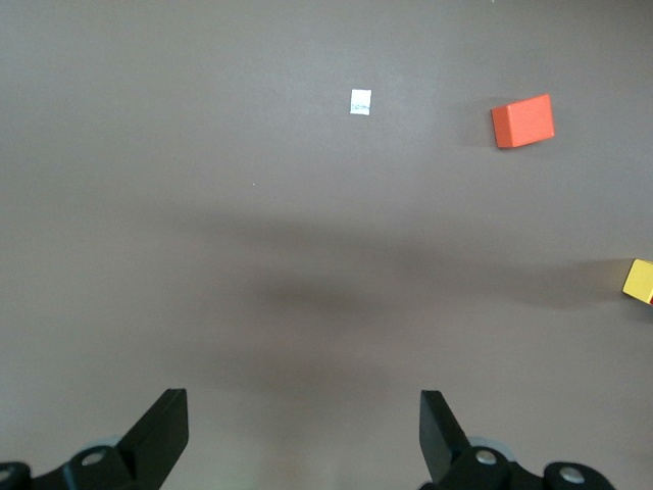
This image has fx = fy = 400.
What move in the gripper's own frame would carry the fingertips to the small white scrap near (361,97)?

0.050 m right; 0.222 m up; 0.348 m forward.

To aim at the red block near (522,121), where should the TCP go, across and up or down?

0.232 m right; 0.183 m up.

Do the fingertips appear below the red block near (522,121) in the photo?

Yes.

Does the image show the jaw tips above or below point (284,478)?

Above.

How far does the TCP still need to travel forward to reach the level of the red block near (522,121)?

Roughly 0.304 m.

